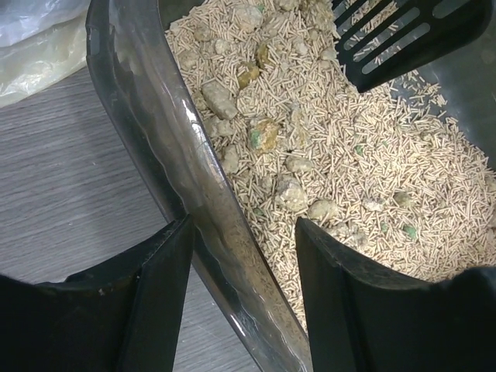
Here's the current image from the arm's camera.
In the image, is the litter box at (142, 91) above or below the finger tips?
above
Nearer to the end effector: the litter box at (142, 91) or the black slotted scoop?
litter box
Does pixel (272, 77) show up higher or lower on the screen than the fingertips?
higher
